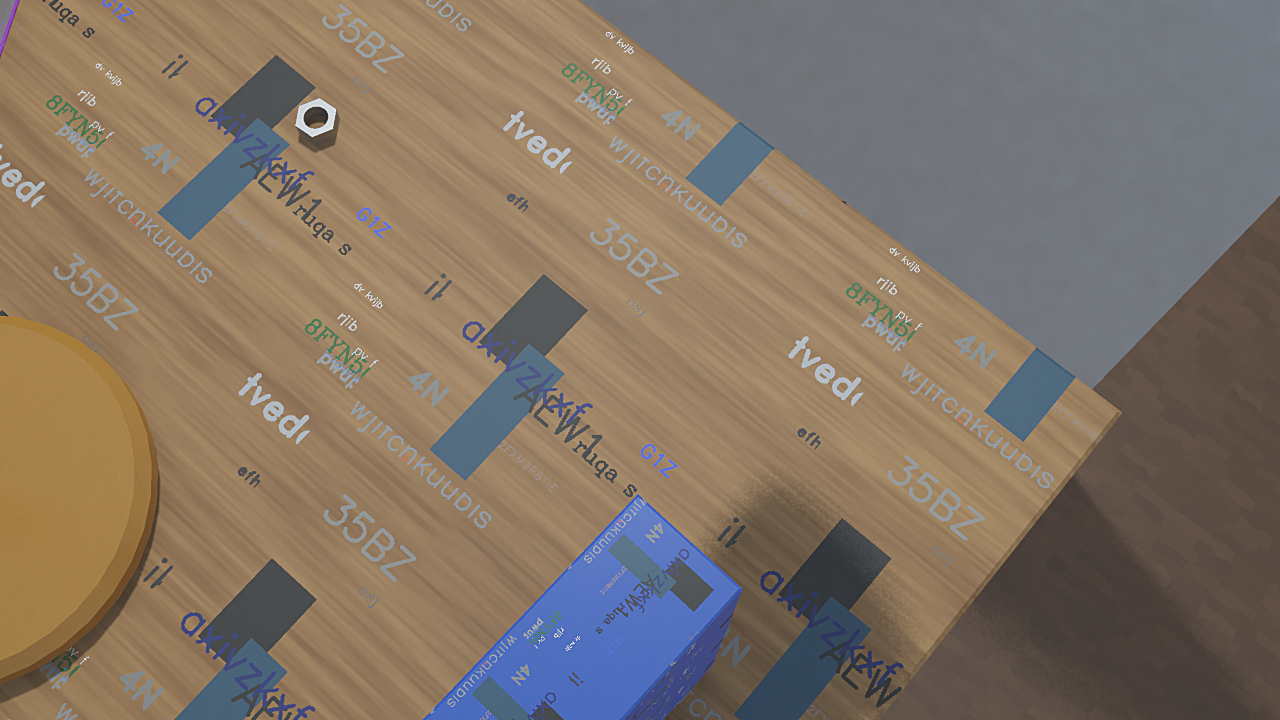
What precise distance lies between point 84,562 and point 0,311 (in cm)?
12.2

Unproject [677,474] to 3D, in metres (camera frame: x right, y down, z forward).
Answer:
(0.015, 0.046, 0.586)

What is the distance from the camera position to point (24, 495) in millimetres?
564

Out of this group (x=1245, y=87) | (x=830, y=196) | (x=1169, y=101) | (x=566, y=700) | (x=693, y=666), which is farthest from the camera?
(x=1169, y=101)

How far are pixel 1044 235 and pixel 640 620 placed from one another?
0.83 m

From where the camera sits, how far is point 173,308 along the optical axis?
608 millimetres

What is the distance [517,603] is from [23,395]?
21.0 centimetres

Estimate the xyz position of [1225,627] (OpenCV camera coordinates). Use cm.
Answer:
(57.3, 26.2, 144.2)

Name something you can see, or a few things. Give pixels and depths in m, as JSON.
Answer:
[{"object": "nut", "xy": [313, 112], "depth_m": 0.633}]

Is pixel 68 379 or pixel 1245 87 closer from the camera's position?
pixel 68 379

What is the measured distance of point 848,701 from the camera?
0.56m

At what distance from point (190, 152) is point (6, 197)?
0.08 meters

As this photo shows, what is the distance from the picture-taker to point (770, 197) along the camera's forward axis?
62.5cm

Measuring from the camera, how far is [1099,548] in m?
1.47

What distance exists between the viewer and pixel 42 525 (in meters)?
0.56

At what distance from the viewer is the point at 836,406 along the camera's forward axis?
59.6 cm

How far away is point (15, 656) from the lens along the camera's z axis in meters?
0.55

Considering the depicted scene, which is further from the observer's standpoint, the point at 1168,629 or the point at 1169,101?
the point at 1168,629
